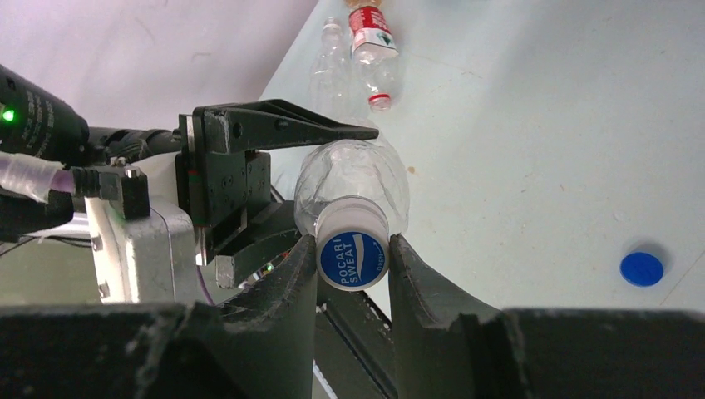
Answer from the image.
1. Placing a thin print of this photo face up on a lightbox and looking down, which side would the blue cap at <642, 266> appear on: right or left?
Right.
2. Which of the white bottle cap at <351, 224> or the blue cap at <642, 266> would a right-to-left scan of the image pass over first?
The blue cap.
